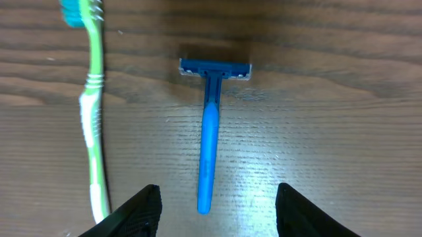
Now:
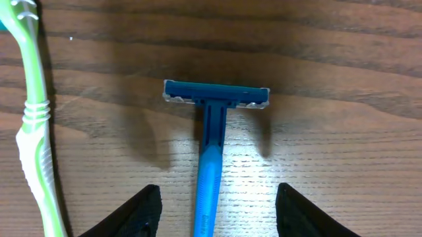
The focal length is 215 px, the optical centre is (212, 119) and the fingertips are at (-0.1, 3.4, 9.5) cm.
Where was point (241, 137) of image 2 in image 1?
[234, 103]
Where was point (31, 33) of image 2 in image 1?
[98, 29]
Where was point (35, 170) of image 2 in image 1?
[89, 123]
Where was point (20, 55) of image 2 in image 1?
[89, 43]
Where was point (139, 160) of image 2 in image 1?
[160, 121]
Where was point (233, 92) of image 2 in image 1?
[226, 65]
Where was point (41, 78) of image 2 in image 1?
[100, 58]
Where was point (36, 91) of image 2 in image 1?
[96, 66]
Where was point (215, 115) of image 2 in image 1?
[213, 82]
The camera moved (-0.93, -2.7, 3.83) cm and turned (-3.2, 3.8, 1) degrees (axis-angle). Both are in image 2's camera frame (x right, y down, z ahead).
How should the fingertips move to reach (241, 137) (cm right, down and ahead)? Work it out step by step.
Match in image 1: (234, 103)
Lens distortion: small
Corrected for the turn = (234, 103) rotated by (3.2, -3.8, -1) degrees = (219, 91)
Disparity in y = 91 - 137 = -46 px
Pixels from centre = 91 - 119 = -28 px
Depth = (focal length * move down - pixels from centre * move ahead) / disparity = (215 * (-2.7) - (-28) * 3.83) / (-46) = (-580.5 - (-107.24)) / (-46) = -473.26 / (-46) = 10.3 cm
Right of the camera = (x - centre x) * depth / focal length = (241 - 212) * 10.3 / 215 = 1.4 cm
Down from the camera = (y - centre y) * depth / focal length = (137 - 119) * 10.3 / 215 = 0.9 cm
From the fingertips = (right, down, depth) - fingertips = (1.4, 0.9, 10.3) - (-0.1, 3.4, 9.5) = (1.5, -2.5, 0.8) cm
Between the fingers? no
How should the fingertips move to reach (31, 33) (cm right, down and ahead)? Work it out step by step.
Match in image 1: (98, 29)
Lens distortion: small
Corrected for the turn = (98, 29) rotated by (3.2, -3.8, -1) degrees = (74, 13)
Disparity in x = 74 - 31 = 43 px
Pixels from centre = 74 - 212 = -138 px
Depth = (focal length * move right - pixels from centre * move ahead) / disparity = (215 * (-0.93) - (-138) * 3.83) / 43 = (-199.95 - (-528.54)) / 43 = 328.59 / 43 = 7.6 cm
Right of the camera: about -6.6 cm
Down from the camera: about -3.1 cm
From the fingertips = (right, down, depth) - fingertips = (-6.6, -3.1, 7.6) - (-0.1, 3.4, 9.5) = (-6.5, -6.5, -1.9) cm
Between the fingers? no
